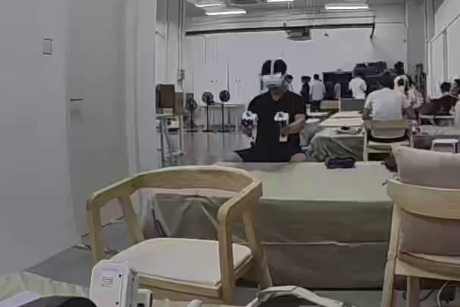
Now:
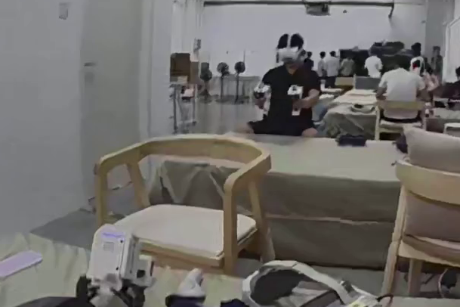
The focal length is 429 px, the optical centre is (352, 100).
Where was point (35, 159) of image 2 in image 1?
[26, 197]
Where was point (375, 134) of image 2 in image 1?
[364, 155]
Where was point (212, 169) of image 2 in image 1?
[204, 200]
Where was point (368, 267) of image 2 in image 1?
[366, 288]
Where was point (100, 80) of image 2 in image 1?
[86, 115]
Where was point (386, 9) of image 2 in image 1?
[367, 30]
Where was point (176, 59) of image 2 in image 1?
[161, 91]
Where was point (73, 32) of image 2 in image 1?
[58, 67]
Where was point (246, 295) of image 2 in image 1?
out of view
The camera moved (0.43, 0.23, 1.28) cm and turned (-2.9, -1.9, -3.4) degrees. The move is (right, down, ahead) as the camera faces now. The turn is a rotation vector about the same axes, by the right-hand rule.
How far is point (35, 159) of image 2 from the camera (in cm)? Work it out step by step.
Match in image 1: (26, 197)
Lens distortion: too large to triangulate
Depth by eye ≈ 205.5 cm
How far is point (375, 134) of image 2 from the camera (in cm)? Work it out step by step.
Match in image 1: (364, 155)
Lens distortion: small
Corrected for the turn = (364, 155) rotated by (2.9, 1.9, 3.4) degrees = (376, 134)
Parallax in x = 376 - 375 = 1 px, too small to triangulate
Depth by eye ≈ 475.0 cm
